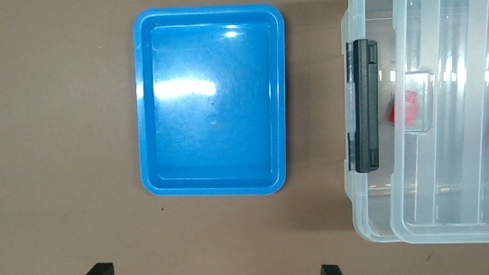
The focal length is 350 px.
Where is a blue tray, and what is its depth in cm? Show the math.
Position in the image: (211, 184)
Opposite edges: (209, 6), (211, 193)
Span in the image = sqrt((211 - 209)^2 + (193 - 6)^2) = 187 px
True span ≈ 33.4 cm
Distance from the camera = focal length * true span / span in the image = 350 * 33.4 / 187 = 62.5 cm
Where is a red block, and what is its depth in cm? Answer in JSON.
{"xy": [410, 106], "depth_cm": 46.4}
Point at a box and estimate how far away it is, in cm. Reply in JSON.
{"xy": [372, 222], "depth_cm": 51.0}
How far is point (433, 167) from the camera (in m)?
0.475
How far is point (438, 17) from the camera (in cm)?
44.8
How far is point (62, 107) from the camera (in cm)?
66.4
